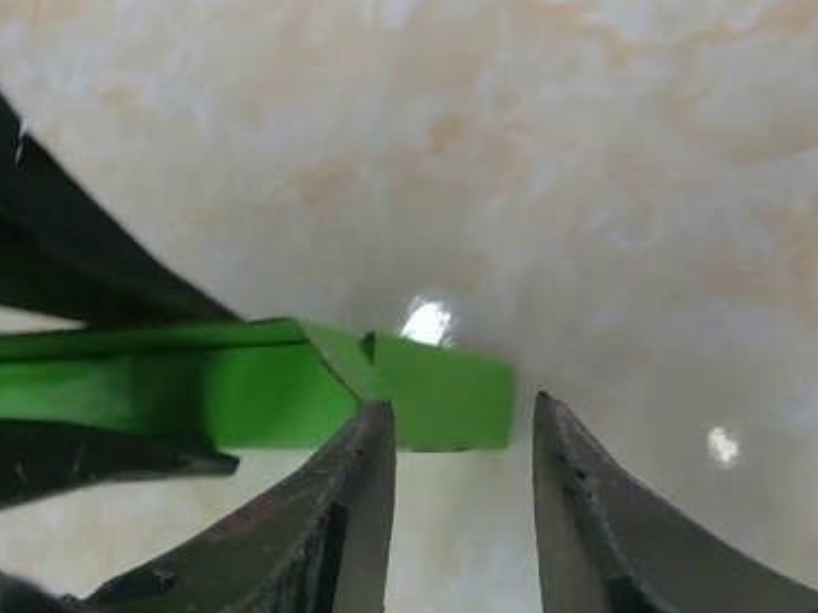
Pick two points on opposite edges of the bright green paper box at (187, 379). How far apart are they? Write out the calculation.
Actual size ≈ 2.6 cm
Edge pixels: (187, 440), (188, 325)
Size in the image = √((188 − 187)² + (440 − 325)²) = 115 px
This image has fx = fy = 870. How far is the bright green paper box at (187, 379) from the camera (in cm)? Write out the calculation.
Distance from the camera = focal length × actual size ÷ size in the image = 870 × 2.6 ÷ 115 = 19.7 cm
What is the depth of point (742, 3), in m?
0.26
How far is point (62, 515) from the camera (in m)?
0.31
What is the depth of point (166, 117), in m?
0.34
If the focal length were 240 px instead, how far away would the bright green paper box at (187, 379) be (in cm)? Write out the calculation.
Distance from the camera = focal length × actual size ÷ size in the image = 240 × 2.6 ÷ 115 = 5.4 cm
